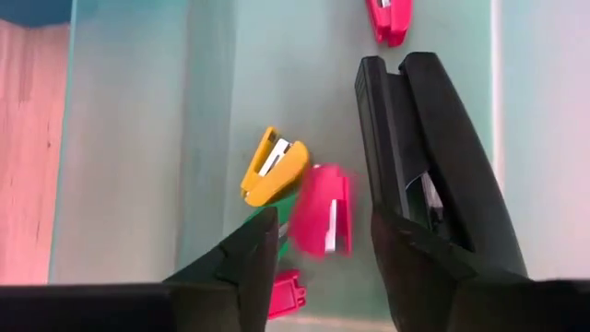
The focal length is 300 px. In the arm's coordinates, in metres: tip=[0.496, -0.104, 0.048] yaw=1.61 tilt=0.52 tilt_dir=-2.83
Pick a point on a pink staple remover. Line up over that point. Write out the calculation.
Pink staple remover: pixel (324, 221)
Spot straight below the gripper: (330, 216)
Gap right in the image ≈ -0.002 m
Gap up in the image ≈ -0.003 m
Image right, in the arm's axes = (cos(yaw), sin(yaw)) = (cos(1.61), sin(1.61)) = (-0.039, 0.999)
Image up, in the arm's axes = (-sin(yaw), cos(yaw)) = (-0.999, -0.039)
Move = gap right × image right + gap up × image up = -0.002 × (-0.039, 0.999) + (-0.003) × (-0.999, -0.039) = (0.003, -0.002) m
Target = tip + move = (0.496, -0.104) + (0.003, -0.002) = (0.499, -0.106) m
Distance to move = √(0.003² + (-0.002)²) = 0.004 m
Lined up to begin with (within 0.02 m)? 0.004 < 0.02, so yes
